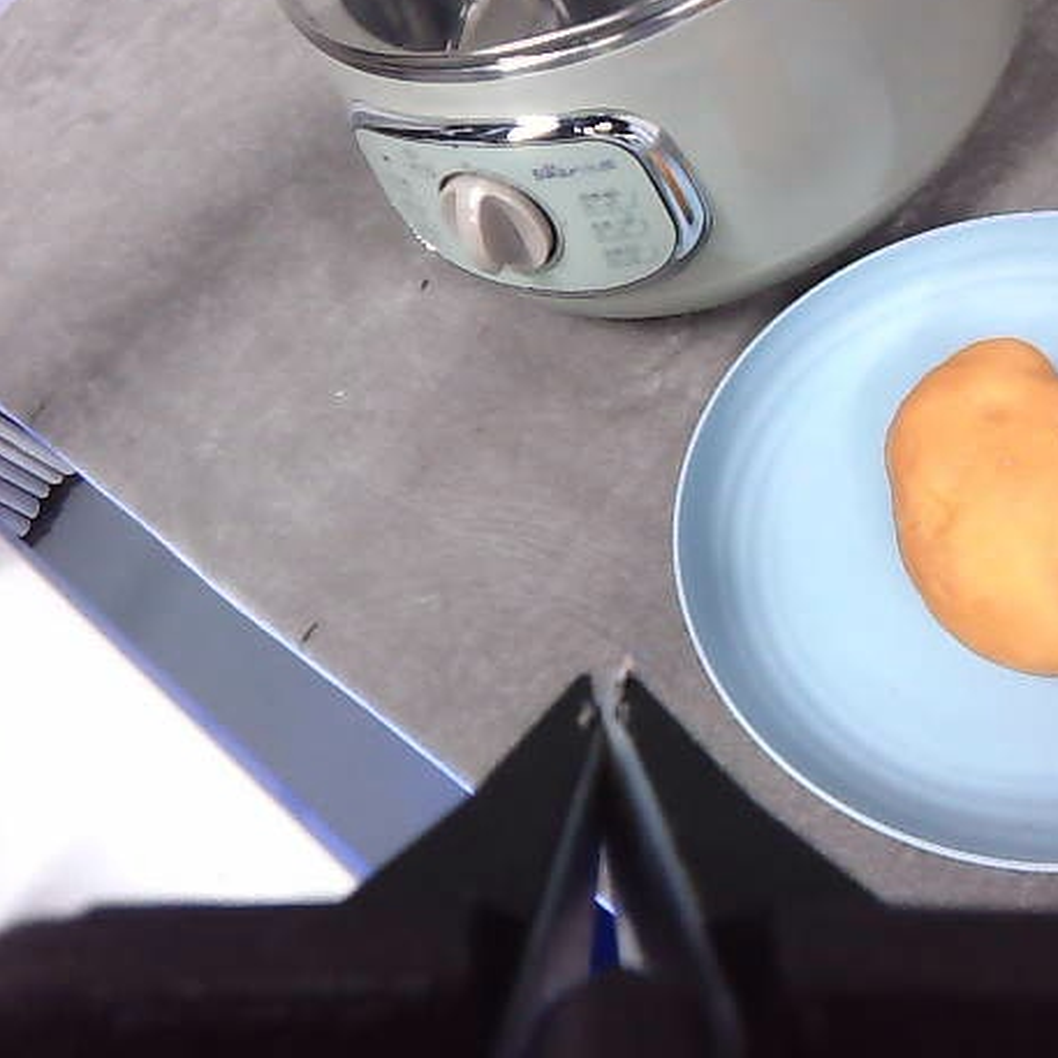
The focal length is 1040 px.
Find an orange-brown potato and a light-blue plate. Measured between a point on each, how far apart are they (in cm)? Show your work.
Orange-brown potato: at (1019, 508), depth ≈ 25.8 cm
Light-blue plate: at (797, 570), depth ≈ 33.2 cm
Difference in the image plane ≈ 4.6 cm
Depth difference = 33.2 - 25.8 = 7.4 cm
Distance = sqrt(difference in the image plane^2 + depth difference^2) = sqrt(4.6^2 + 7.4^2) = 8.7 cm
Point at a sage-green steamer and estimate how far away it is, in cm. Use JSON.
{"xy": [774, 133], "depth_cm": 30.5}
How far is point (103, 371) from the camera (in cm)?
50.8
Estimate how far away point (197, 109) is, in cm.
57.8
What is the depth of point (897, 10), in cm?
29.6
